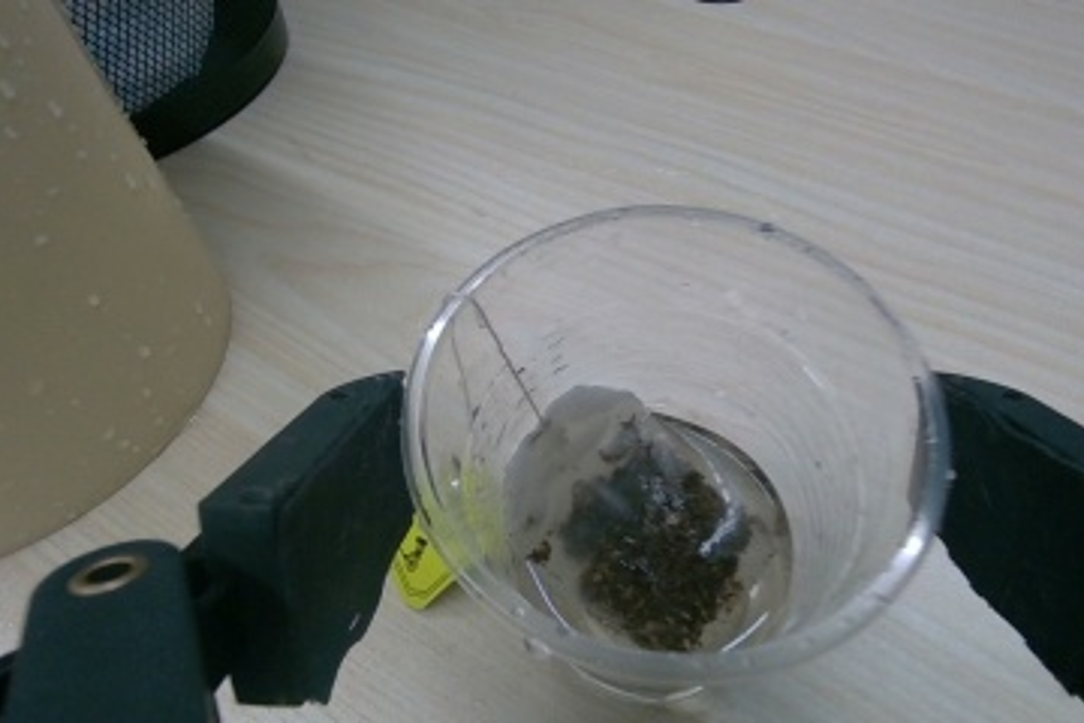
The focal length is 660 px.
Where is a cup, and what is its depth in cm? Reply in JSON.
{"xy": [669, 317], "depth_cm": 10.8}
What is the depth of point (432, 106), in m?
0.29
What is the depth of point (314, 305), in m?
0.22
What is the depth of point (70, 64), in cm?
14.2
